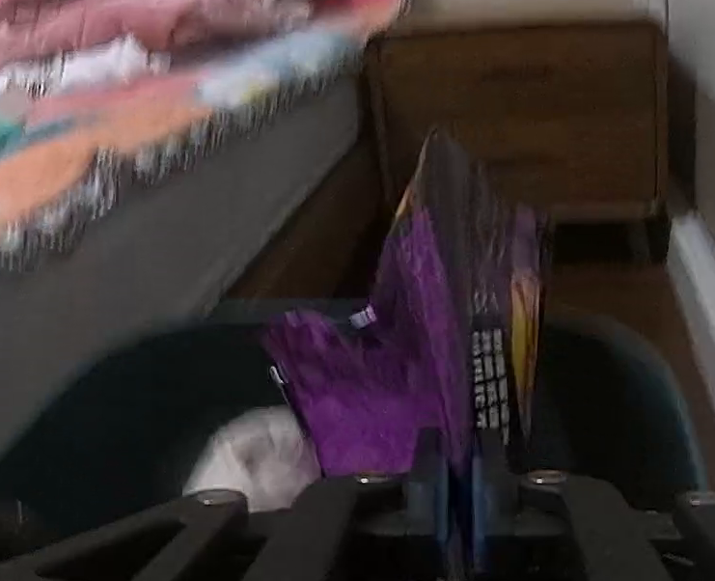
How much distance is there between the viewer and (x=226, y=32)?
3.015 ft

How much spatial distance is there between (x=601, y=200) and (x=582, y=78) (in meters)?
0.21

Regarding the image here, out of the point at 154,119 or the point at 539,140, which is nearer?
the point at 154,119

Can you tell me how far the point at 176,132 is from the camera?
0.60 metres

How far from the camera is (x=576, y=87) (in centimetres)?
106.9

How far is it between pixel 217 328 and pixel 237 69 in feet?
1.94

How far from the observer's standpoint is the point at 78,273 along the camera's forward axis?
0.47 meters

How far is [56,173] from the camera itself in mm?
489

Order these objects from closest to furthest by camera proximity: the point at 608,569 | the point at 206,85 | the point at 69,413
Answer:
1. the point at 608,569
2. the point at 69,413
3. the point at 206,85

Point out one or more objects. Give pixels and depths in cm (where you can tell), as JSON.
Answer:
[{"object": "bed", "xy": [110, 218], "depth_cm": 50.3}, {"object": "white tissue", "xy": [260, 455]}, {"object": "purple foil snack bag", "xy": [419, 353]}]

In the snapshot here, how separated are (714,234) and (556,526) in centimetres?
97.5

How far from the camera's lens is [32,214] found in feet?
1.43

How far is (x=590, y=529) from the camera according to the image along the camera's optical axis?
83 mm

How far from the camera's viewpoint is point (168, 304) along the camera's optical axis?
1.957 feet

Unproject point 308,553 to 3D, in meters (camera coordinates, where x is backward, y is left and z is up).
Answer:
(-0.079, 0.006, -0.030)

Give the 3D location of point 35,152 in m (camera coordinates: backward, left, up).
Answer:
(-0.539, 0.266, 0.109)

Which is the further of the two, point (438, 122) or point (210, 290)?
point (438, 122)

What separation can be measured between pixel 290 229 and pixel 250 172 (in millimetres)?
150
